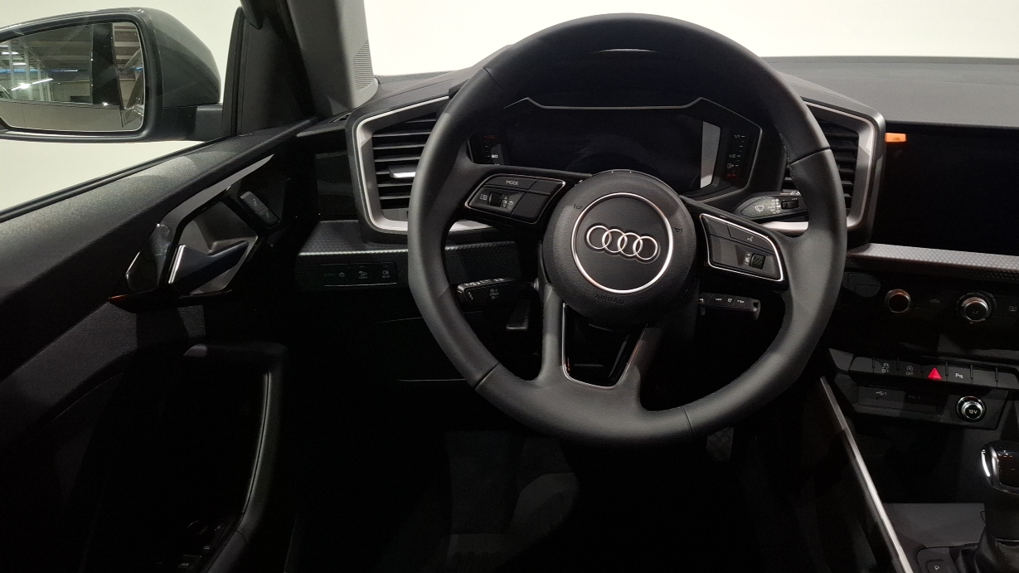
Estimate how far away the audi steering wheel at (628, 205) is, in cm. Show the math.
Endpoints: (407, 230), (845, 230)
Actual span ~ 38.3 cm
Span in pixels = 845 - 407 = 438 px
Focal length ~ 790 px
Distance = focal length * actual span / span in pixels = 790 * 38.3 / 438 = 69.1 cm
